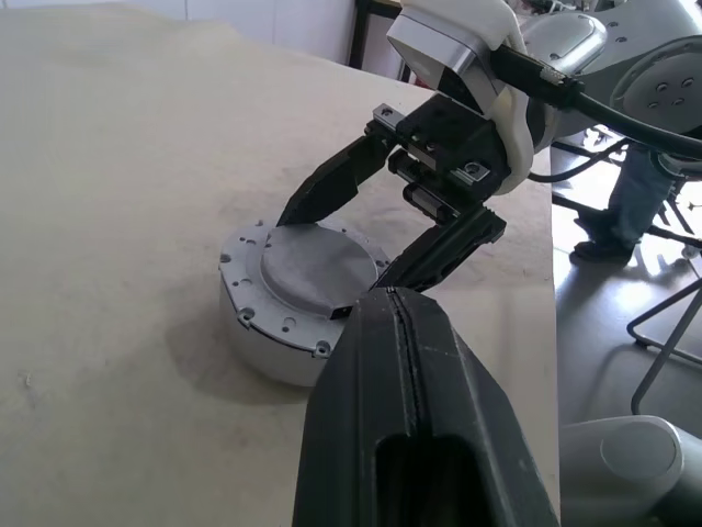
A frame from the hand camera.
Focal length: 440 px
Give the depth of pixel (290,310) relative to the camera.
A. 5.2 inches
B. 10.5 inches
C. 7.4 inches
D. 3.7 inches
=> C.
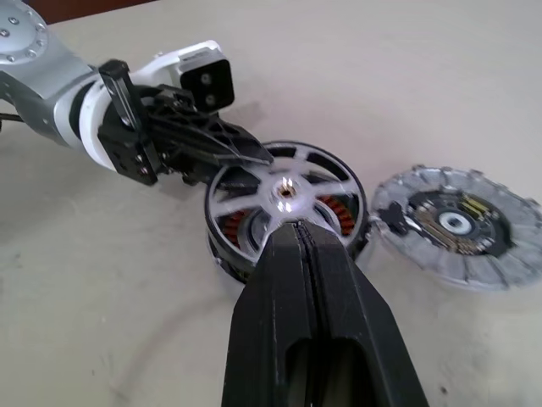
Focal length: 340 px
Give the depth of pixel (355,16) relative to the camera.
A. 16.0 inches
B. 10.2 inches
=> A.
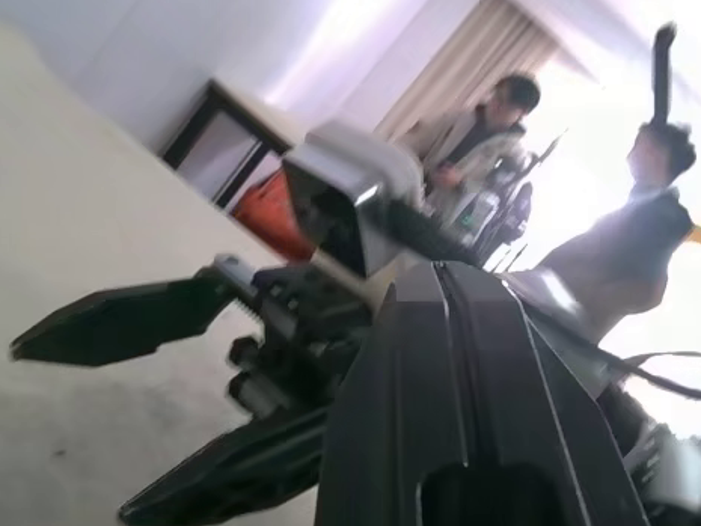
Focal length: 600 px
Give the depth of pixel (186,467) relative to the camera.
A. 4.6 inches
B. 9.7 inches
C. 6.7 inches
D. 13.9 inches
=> C.
